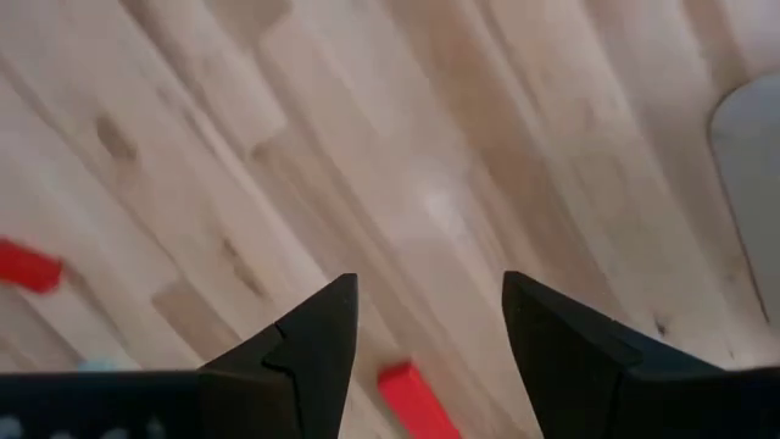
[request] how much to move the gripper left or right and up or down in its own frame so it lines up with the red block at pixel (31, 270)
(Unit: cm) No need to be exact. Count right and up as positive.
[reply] -28, -8
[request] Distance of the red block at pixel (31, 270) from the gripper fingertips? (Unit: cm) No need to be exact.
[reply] 34
